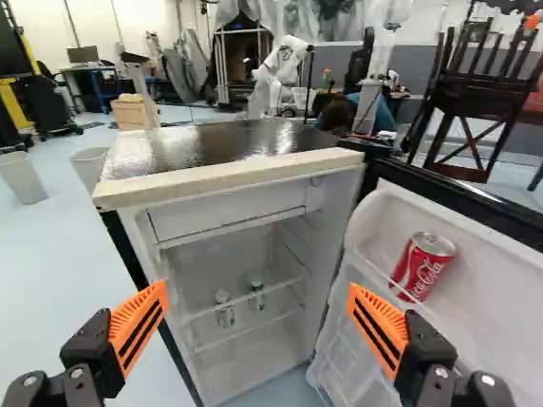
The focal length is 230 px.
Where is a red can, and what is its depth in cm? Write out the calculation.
Position in the image: (423, 268)
Edges: (397, 296), (440, 236)
Size in the image = √((440 - 397)² + (296 - 236)²) = 74 px
Physical size ≈ 10.9 cm
Distance from the camera = focal length × physical size / size in the image = 230 × 10.9 / 74 = 33.9 cm
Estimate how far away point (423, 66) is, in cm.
249.8
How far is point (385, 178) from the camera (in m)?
0.394
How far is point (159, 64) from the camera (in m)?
6.431
